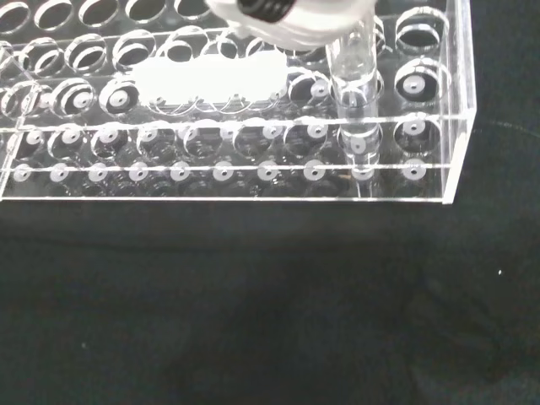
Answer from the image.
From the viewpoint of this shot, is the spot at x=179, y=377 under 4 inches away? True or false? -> False
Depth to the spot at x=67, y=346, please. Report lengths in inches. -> 9.6 inches
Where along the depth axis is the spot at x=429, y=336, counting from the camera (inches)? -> 8.5 inches
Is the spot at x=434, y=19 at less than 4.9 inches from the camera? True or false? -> False
